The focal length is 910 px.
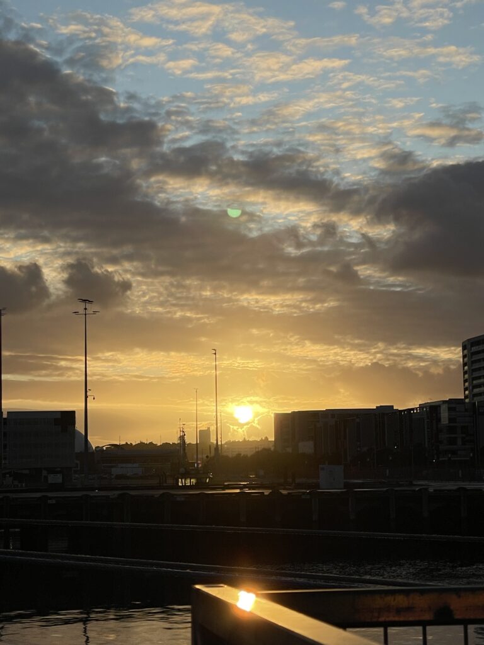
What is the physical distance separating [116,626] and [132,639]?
1.99 ft

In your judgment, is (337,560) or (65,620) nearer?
(65,620)

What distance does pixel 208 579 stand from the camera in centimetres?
1229

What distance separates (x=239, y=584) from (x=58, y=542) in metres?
61.4

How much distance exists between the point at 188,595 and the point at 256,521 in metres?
55.8

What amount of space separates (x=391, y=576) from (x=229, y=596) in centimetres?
4731

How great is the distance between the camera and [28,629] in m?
16.1

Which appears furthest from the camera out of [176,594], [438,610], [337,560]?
[337,560]

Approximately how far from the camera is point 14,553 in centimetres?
1558

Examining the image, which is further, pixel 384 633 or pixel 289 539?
pixel 289 539

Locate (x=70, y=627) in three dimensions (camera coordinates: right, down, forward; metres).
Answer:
(-2.94, 5.24, 15.68)

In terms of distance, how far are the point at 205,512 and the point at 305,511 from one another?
26.6ft

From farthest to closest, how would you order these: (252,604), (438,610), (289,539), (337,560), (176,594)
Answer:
(289,539) → (337,560) → (176,594) → (438,610) → (252,604)

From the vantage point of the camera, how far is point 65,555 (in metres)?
13.2

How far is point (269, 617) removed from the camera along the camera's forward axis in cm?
445

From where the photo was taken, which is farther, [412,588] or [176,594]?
[176,594]

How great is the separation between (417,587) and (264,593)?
113 centimetres

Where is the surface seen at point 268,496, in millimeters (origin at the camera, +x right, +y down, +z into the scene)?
(2012, 13090, 68500)

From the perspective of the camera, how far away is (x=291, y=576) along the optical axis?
1160 centimetres

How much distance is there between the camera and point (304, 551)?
61656 millimetres

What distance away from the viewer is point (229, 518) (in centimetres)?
6962

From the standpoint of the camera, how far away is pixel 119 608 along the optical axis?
15.7m

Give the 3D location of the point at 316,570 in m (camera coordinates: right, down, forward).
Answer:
(4.30, 14.33, 52.56)
